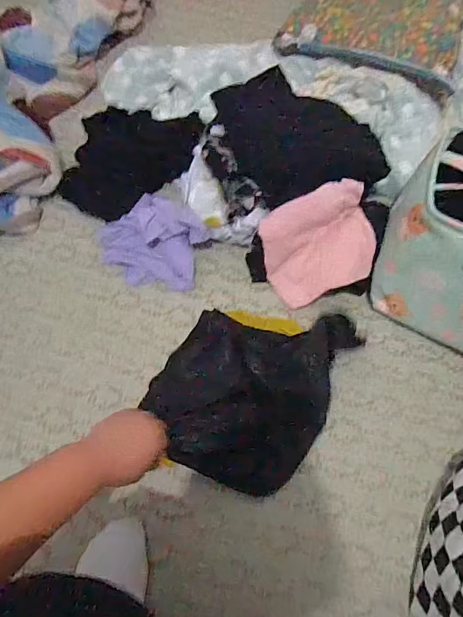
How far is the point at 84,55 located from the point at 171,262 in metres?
0.61

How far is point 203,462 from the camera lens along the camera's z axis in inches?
23.70

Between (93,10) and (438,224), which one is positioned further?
(93,10)

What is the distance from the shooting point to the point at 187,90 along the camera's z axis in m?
0.94

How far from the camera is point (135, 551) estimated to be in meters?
0.56

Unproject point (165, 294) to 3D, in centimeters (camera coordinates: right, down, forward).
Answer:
(-11.9, -2.6, 72.6)

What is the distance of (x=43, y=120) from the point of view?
0.87m

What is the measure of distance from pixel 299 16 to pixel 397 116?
1.149ft

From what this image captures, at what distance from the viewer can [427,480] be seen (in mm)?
606

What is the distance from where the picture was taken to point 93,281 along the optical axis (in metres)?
0.75

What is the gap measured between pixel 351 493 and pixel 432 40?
3.089 feet

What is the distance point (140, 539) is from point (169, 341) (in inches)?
11.60

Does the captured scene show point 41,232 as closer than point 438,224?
No

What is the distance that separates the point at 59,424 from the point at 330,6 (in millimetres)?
1079

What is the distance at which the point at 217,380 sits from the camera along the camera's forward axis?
655 millimetres

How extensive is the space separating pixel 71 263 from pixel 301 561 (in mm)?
625

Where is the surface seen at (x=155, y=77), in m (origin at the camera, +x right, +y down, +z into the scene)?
(-0.175, -0.536, 0.941)

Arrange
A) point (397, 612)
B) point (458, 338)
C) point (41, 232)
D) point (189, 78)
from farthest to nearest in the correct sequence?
point (189, 78) → point (41, 232) → point (458, 338) → point (397, 612)

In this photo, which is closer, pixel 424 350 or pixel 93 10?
pixel 424 350

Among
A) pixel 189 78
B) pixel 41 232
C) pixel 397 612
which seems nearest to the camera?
pixel 397 612

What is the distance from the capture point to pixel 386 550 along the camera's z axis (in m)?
0.57

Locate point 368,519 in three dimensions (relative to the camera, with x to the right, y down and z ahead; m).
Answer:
(0.196, 0.303, 0.584)

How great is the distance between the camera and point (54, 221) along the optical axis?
0.80m
